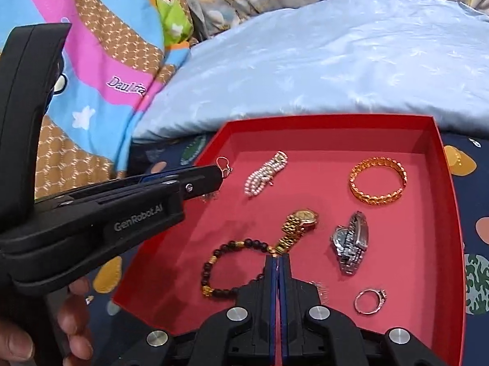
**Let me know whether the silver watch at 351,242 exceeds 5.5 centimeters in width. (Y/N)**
N.

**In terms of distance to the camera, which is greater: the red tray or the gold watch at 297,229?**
The gold watch is further.

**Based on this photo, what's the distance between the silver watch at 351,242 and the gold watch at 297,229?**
roughly 4.8 centimeters

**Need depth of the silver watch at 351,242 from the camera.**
Approximately 19.0 centimeters.

